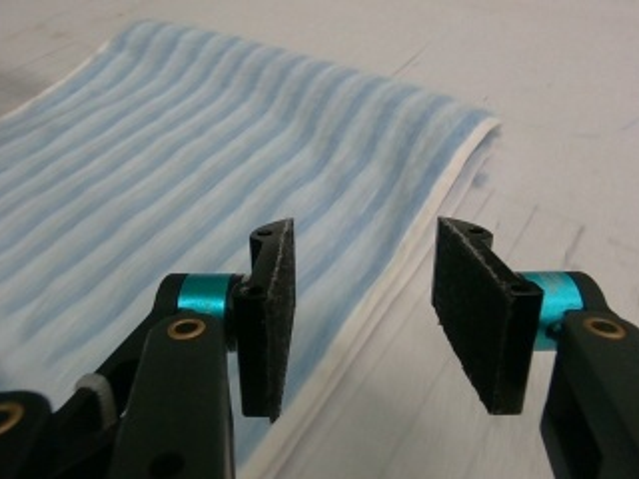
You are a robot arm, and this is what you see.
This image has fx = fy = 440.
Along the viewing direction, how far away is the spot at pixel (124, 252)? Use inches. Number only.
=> 7.7
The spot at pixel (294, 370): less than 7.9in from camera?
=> yes
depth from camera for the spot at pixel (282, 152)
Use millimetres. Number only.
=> 231
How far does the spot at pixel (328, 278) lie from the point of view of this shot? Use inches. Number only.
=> 6.9
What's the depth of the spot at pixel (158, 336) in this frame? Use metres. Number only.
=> 0.065
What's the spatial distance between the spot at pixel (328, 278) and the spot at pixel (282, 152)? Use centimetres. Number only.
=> 8.7
